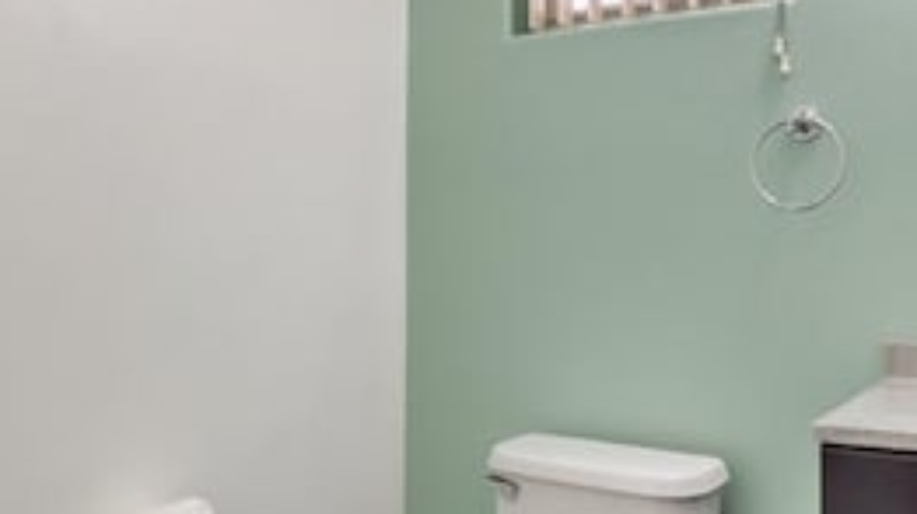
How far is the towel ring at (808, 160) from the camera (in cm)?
155.7
